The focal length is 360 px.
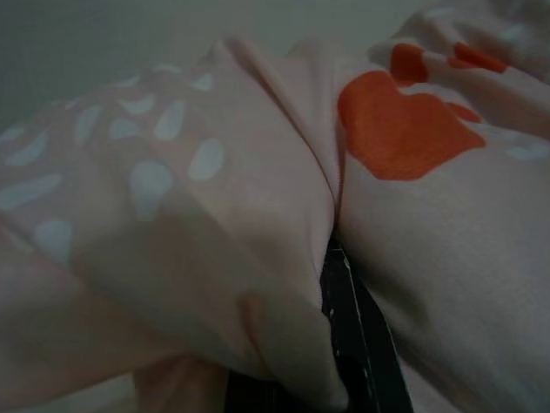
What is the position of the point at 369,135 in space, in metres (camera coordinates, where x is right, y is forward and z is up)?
(0.025, 0.095, 0.019)

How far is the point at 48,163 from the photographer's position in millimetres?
100

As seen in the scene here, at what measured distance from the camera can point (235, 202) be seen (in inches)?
3.14

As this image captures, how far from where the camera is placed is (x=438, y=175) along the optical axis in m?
0.086

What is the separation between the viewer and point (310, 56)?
125mm

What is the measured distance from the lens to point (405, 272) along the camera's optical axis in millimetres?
78

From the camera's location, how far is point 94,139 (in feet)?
0.340

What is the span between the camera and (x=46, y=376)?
83 mm

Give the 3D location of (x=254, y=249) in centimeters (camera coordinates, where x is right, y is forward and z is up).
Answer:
(-0.4, 7.4, -0.9)

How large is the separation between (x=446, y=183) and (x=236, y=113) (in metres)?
0.062

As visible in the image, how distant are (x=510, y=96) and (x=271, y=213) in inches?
4.31

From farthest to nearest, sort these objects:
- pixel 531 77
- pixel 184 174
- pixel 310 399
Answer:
pixel 531 77 > pixel 184 174 > pixel 310 399

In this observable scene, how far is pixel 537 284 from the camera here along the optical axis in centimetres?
7.0

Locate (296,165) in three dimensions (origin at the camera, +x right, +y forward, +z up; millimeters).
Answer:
(6, 93, 11)

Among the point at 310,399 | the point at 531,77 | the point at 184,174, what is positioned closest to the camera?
the point at 310,399

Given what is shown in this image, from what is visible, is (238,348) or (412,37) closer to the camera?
(238,348)

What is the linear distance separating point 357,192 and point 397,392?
44 millimetres

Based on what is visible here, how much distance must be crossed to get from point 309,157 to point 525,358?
6.4cm

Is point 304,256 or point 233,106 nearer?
point 304,256

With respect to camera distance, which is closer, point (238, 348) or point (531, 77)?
point (238, 348)

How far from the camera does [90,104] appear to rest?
0.123 metres

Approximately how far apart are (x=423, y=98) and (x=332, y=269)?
0.064m
